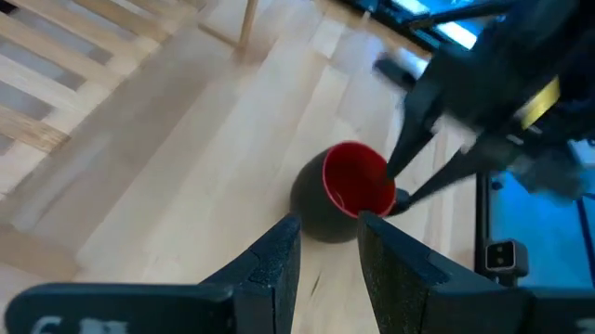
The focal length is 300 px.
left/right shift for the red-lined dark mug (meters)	right 0.041
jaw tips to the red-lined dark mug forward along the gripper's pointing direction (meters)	0.251
